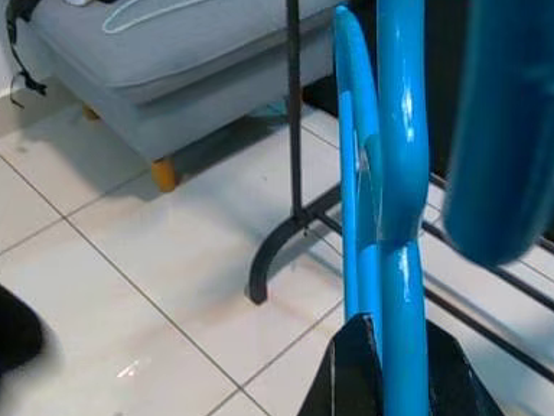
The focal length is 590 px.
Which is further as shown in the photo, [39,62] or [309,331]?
[39,62]

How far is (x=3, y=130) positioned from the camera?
126.2 centimetres

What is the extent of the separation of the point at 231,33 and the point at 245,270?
370 mm

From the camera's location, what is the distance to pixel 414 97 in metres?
0.08

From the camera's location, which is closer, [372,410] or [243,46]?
[372,410]

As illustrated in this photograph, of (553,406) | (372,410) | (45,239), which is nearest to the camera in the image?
(372,410)

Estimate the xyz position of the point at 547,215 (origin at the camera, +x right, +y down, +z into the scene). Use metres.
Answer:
(0.034, 0.001, 0.070)

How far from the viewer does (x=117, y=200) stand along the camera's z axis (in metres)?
1.12

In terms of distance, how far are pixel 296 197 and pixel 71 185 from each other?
52.4 cm

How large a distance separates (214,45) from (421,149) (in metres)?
0.86

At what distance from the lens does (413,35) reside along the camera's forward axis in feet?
0.28

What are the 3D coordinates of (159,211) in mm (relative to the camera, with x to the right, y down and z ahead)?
(-212, 9, 1093)

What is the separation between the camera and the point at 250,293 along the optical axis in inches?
35.45

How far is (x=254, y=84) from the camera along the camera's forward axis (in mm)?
992

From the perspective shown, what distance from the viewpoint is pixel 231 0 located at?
0.93 metres

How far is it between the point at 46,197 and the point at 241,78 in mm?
448

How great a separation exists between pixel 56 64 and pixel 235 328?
57.1cm

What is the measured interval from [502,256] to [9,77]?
1.33 metres

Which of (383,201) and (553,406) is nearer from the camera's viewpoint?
(383,201)

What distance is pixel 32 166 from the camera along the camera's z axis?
3.941 ft

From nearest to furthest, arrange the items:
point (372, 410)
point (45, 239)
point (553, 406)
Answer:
point (372, 410) < point (553, 406) < point (45, 239)

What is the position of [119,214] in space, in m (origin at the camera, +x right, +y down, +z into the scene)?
(-0.283, 0.014, 1.090)

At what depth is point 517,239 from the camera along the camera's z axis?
0.07 metres
